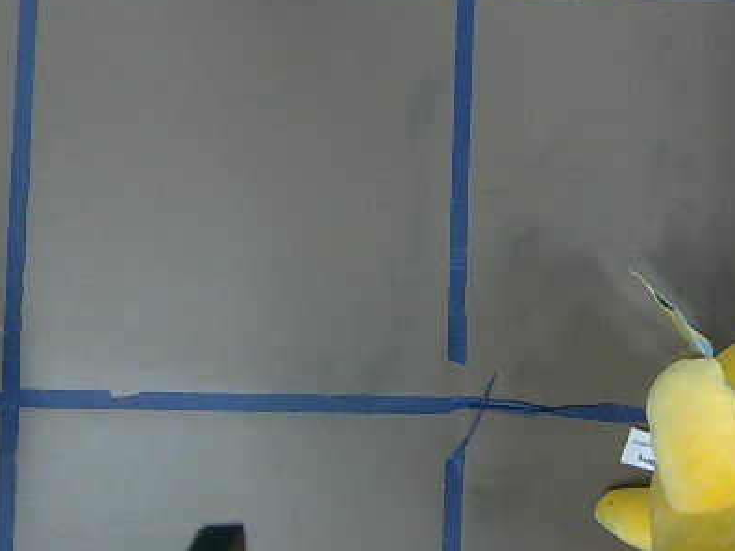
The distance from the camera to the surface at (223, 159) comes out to 48.4 cm.
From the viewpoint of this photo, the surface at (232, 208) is 48.4 cm away.
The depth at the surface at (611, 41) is 47.3 cm.
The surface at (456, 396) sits 47.8 cm from the camera.
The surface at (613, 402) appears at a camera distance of 47.4 cm.
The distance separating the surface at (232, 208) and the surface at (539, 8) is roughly 20.7 cm.
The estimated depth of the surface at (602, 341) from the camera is 47.4 cm.
